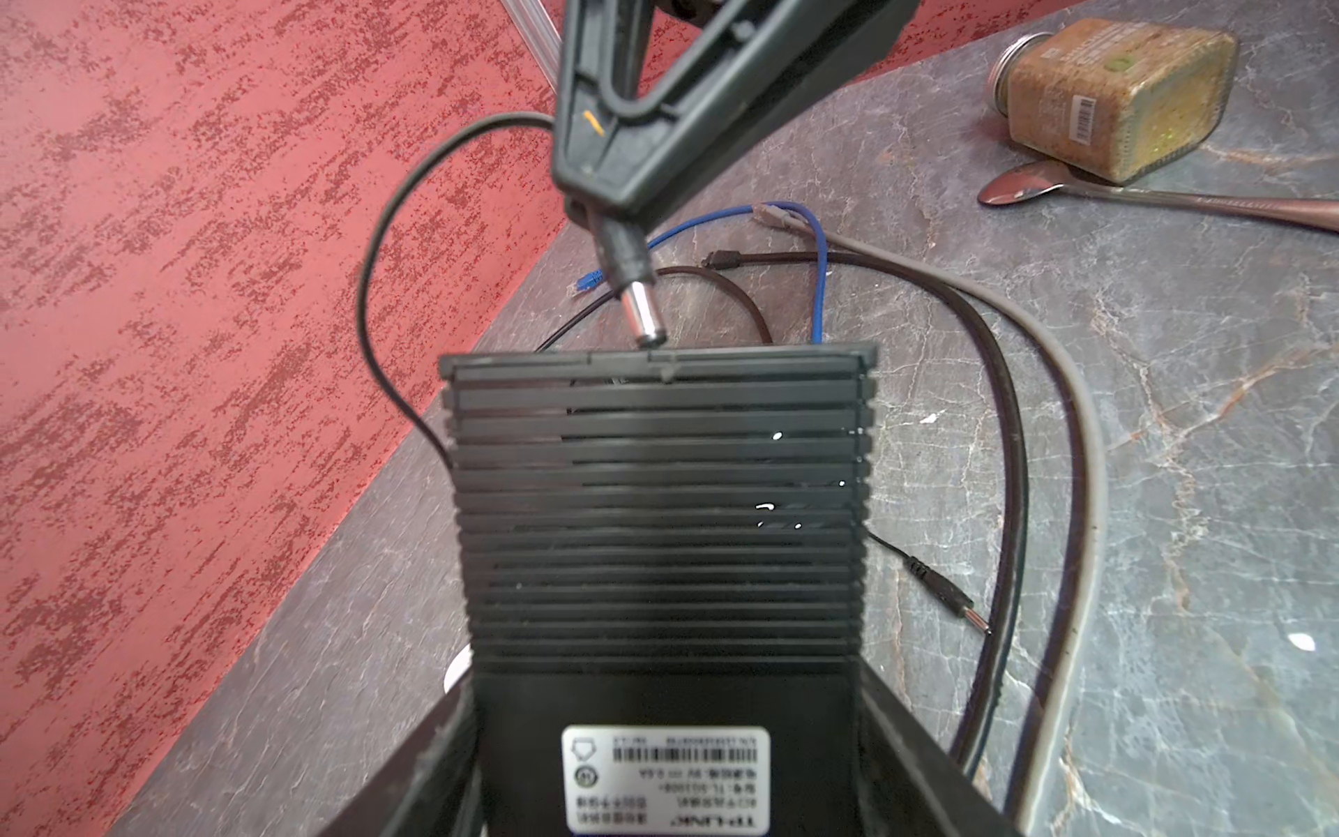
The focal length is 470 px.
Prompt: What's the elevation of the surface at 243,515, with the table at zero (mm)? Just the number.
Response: 66

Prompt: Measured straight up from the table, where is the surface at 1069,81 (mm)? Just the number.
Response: 48

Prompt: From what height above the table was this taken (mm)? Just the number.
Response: 214

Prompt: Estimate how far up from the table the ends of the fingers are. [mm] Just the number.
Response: 124

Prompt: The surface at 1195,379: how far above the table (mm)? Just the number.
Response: 0

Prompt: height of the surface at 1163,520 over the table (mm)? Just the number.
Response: 0

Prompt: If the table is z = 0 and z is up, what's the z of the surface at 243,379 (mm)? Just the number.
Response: 141

